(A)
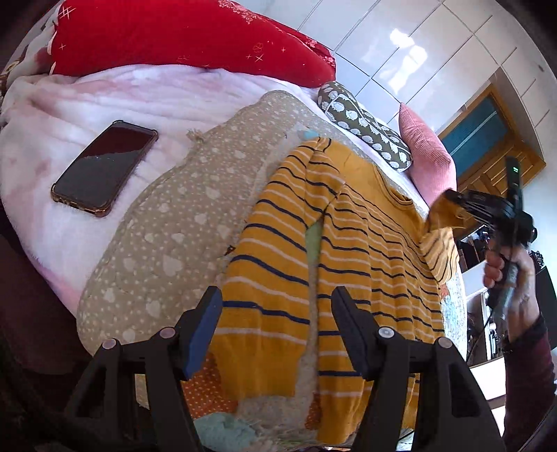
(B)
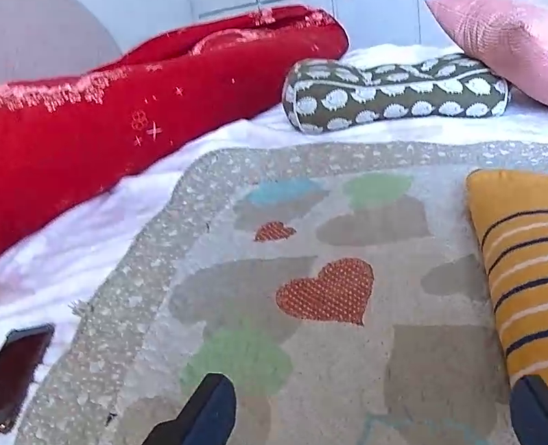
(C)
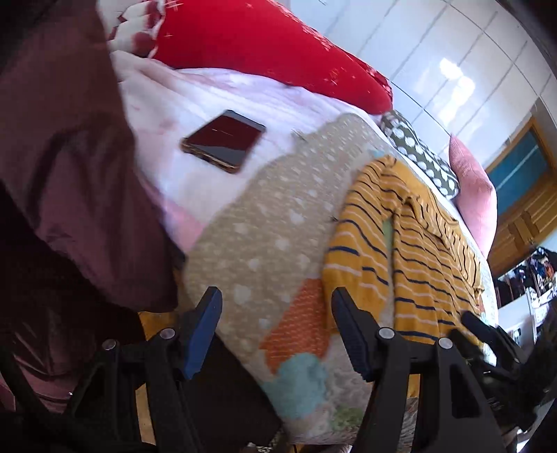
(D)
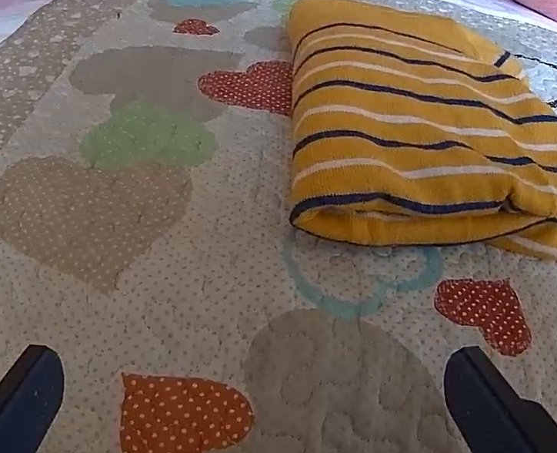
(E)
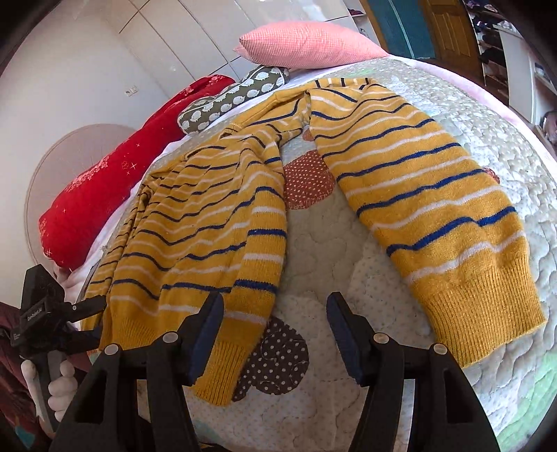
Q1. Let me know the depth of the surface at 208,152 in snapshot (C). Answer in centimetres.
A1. Approx. 22.1cm.

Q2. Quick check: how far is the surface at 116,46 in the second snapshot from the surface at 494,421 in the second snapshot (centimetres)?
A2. Approx. 206.2cm.

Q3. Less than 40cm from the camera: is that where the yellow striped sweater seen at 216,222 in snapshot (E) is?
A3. Yes.

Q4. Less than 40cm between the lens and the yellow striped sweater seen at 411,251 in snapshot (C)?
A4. Yes.

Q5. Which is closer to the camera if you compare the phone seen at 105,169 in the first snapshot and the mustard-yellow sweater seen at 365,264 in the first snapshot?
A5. The phone.

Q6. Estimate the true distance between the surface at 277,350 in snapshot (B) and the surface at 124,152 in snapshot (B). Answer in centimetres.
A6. Approx. 51.1cm.

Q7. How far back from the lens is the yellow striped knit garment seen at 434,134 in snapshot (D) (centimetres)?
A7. Approx. 26.3cm.

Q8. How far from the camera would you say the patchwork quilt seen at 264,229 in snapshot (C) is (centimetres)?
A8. Approx. 19.8cm.

